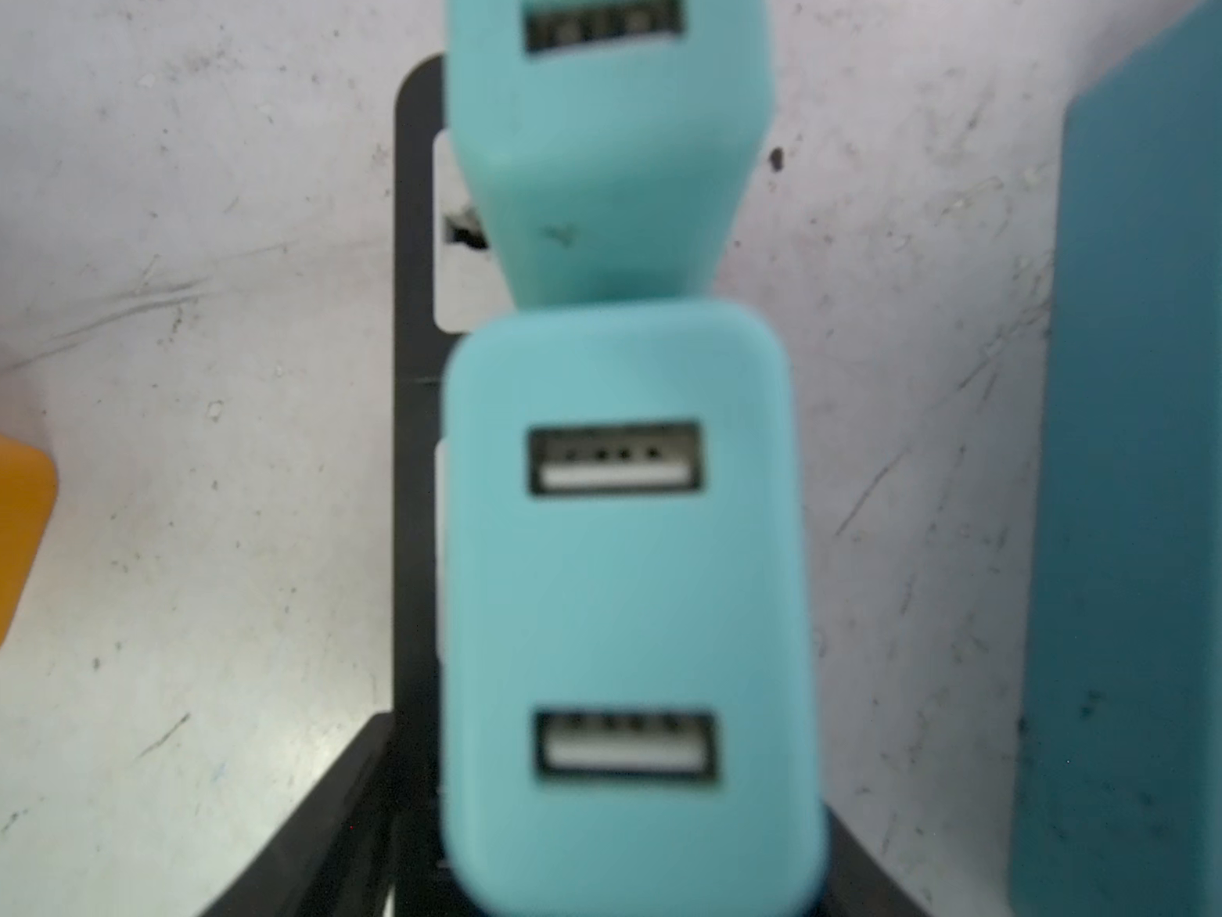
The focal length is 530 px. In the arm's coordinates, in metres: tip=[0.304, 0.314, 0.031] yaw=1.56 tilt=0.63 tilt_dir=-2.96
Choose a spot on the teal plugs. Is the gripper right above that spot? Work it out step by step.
Teal plugs: pixel (623, 598)
Going straight down, the gripper lands at: (556, 706)
Error right in the image ~ 0.014 m
Error up in the image ~ 0.030 m
Image right, in the arm's axes = (cos(yaw), sin(yaw)) = (cos(1.56), sin(1.56)) = (0.011, 1.000)
Image up, in the arm's axes = (-sin(yaw), cos(yaw)) = (-1.000, 0.011)
Move = error right * image right + error up * image up = 0.014 * (0.011, 1.000) + 0.030 * (-1.000, 0.011) = (-0.030, 0.014) m
Goal = tip + move = (0.304, 0.314) + (-0.030, 0.014) = (0.274, 0.328) m
Length of the move = sqrt((-0.030)**2 + 0.014**2) = 0.033 m
Lined up (within 0.02 m)? 0.033 >= 0.02, so no
